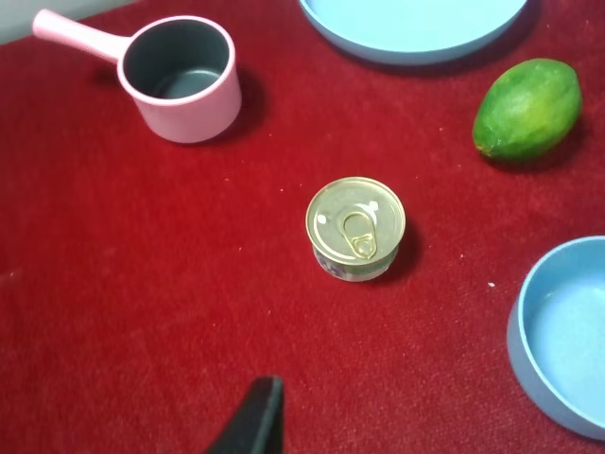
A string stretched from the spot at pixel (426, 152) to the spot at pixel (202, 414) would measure 10 inches.
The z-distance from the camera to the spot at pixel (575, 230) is 16 inches.
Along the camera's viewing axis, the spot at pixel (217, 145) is 18 inches out.
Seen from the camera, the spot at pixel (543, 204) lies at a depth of 16 inches.
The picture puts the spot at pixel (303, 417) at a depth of 14 inches.
